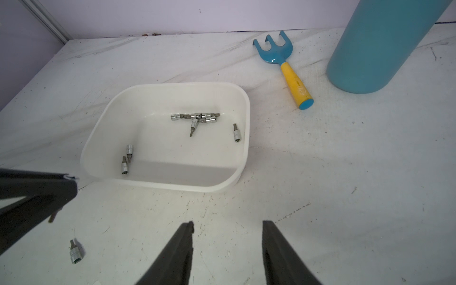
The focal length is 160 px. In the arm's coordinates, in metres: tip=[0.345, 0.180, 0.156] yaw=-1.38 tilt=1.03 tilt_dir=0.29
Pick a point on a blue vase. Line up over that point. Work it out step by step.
Blue vase: pixel (388, 26)
Going straight down, the gripper lands at: (242, 239)
Error right in the image ~ 0.200 m
Error up in the image ~ 0.212 m
Image right, in the arm's axes = (cos(yaw), sin(yaw)) = (cos(-1.38), sin(-1.38)) = (0.190, -0.982)
Image up, in the arm's axes = (-sin(yaw), cos(yaw)) = (0.982, 0.190)
Move = error right * image right + error up * image up = 0.200 * (0.190, -0.982) + 0.212 * (0.982, 0.190) = (0.246, -0.156) m
Target = tip + move = (0.345, 0.180) + (0.246, -0.156) = (0.591, 0.024) m
Distance to move = sqrt(0.246**2 + (-0.156)**2) = 0.291 m
Lined up to begin with (within 0.02 m)? 0.291 >= 0.02, so no
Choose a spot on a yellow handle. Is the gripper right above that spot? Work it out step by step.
Yellow handle: pixel (301, 95)
Going straight down, the gripper lands at: (242, 239)
Error right in the image ~ 0.112 m
Error up in the image ~ 0.198 m
Image right, in the arm's axes = (cos(yaw), sin(yaw)) = (cos(-1.38), sin(-1.38)) = (0.190, -0.982)
Image up, in the arm's axes = (-sin(yaw), cos(yaw)) = (0.982, 0.190)
Move = error right * image right + error up * image up = 0.112 * (0.190, -0.982) + 0.198 * (0.982, 0.190) = (0.216, -0.072) m
Target = tip + move = (0.345, 0.180) + (0.216, -0.072) = (0.561, 0.108) m
Distance to move = sqrt(0.216**2 + (-0.072)**2) = 0.228 m
Lined up (within 0.02 m)? 0.228 >= 0.02, so no
